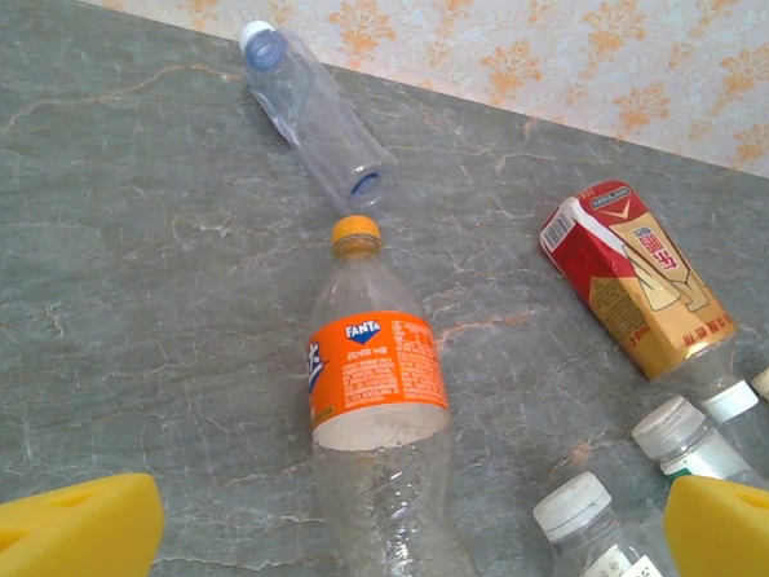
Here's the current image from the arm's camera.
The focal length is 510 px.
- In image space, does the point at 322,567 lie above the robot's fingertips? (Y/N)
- N
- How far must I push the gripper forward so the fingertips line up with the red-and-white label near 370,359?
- Around 5.4 inches
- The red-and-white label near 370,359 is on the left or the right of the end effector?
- Left
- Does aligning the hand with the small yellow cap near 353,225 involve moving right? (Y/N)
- N
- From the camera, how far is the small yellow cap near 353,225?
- Around 12.1 inches
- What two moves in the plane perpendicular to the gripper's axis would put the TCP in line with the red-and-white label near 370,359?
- 0.8 inches to the left and 2.1 inches down
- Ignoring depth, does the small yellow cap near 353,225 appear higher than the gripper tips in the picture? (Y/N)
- Y
